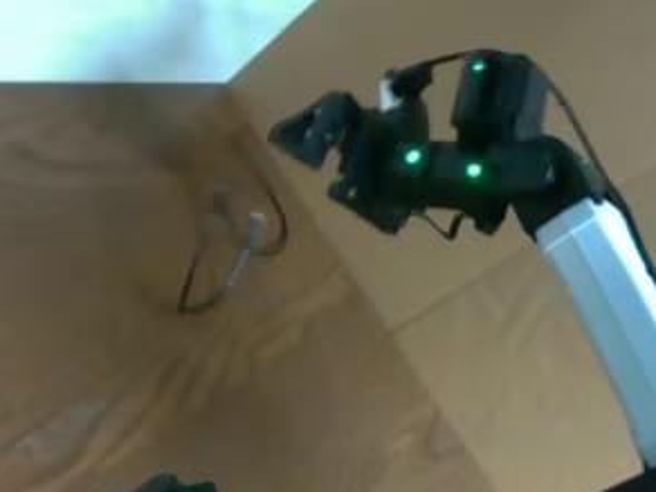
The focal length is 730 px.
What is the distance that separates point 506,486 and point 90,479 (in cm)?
60.5

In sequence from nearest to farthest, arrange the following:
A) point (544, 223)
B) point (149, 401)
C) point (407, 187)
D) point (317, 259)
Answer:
point (544, 223)
point (407, 187)
point (149, 401)
point (317, 259)

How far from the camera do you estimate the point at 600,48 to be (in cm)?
81.0

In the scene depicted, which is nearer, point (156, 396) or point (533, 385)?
point (156, 396)

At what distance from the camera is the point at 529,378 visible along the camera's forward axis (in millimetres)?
930

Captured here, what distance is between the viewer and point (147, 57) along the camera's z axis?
33.34 inches

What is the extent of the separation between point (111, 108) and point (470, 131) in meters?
0.433

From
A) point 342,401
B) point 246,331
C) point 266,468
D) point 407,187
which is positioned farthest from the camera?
point 342,401

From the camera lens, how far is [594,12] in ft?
2.640

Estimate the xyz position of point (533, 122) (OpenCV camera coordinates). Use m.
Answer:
(0.162, -0.097, 0.558)

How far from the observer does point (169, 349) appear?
0.692 m

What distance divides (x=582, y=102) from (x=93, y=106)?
54.3cm

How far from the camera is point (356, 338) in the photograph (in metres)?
0.932

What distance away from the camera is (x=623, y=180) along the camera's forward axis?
0.832m

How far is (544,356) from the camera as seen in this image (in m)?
0.916

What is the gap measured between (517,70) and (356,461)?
0.460 metres

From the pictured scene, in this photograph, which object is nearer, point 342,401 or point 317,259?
point 342,401

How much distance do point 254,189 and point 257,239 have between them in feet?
0.276

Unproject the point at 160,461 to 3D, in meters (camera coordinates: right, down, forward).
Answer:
(-0.134, 0.176, 0.618)

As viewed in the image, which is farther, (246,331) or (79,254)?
(246,331)

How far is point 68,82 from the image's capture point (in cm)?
79.7

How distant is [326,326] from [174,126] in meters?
0.297

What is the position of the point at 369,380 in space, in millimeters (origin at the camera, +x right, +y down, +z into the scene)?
(54, 166, 902)
